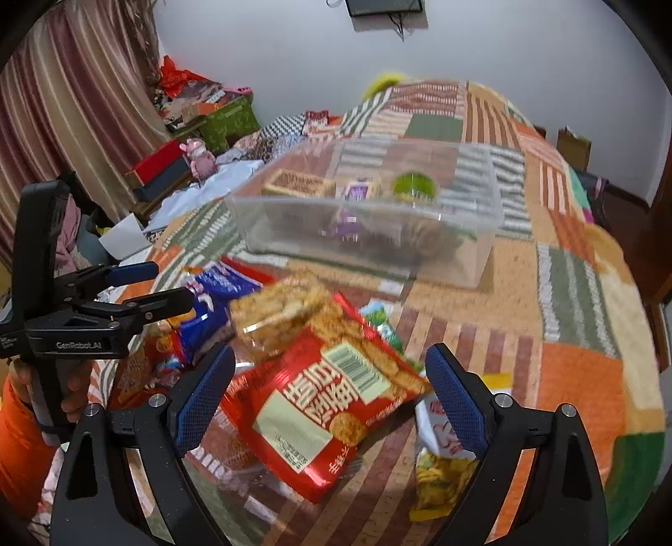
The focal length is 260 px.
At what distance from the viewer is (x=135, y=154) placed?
1.245 meters

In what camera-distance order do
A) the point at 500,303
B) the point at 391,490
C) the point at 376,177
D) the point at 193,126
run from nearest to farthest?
the point at 391,490
the point at 500,303
the point at 376,177
the point at 193,126

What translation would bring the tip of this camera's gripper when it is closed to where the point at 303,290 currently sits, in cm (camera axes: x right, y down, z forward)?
(-1.9, -2.9, 5.6)

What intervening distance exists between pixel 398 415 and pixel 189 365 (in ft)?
0.524

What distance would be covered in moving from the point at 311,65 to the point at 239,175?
1059 mm

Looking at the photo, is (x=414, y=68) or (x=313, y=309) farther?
(x=414, y=68)

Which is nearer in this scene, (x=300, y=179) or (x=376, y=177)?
(x=300, y=179)

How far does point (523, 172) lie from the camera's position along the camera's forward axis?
0.312m

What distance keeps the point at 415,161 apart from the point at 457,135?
7.42 inches

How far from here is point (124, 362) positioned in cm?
19.4

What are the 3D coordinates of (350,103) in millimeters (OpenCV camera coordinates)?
(138, -1111, 1373)

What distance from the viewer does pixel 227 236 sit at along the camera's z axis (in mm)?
345

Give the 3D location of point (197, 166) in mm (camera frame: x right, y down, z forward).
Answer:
(-576, -495, 960)

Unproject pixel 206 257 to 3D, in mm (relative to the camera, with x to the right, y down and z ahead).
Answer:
(-163, -29, 318)

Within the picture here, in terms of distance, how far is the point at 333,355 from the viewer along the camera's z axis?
0.127m

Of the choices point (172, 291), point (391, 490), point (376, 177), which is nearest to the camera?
point (391, 490)

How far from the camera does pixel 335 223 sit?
0.215 meters

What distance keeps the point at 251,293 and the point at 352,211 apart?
0.102 metres

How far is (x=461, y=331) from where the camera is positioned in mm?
173

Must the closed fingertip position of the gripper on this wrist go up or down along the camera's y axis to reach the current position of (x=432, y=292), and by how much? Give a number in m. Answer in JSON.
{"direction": "up", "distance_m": 0.025}

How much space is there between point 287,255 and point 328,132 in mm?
439

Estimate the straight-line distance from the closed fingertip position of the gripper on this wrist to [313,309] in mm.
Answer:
46

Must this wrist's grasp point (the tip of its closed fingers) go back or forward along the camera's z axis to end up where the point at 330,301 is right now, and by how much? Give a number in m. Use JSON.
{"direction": "forward", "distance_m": 0.043}

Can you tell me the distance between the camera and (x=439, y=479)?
3.91 inches

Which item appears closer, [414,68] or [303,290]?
[303,290]

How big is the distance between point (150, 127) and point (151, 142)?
116mm

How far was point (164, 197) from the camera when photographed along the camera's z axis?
3.182 feet
